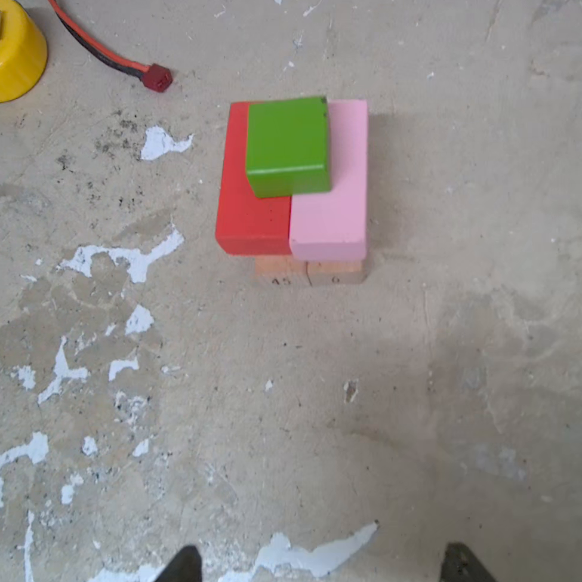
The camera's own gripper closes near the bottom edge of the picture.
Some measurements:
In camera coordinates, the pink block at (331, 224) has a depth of 6.0 in.
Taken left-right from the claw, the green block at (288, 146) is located 0.4 in left.
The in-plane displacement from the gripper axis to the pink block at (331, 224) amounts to 0.2 in right and 2.2 in up.
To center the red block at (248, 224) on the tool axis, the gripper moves 1.0 in left and 2.1 in up.
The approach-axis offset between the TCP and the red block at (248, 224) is 3.9 in.
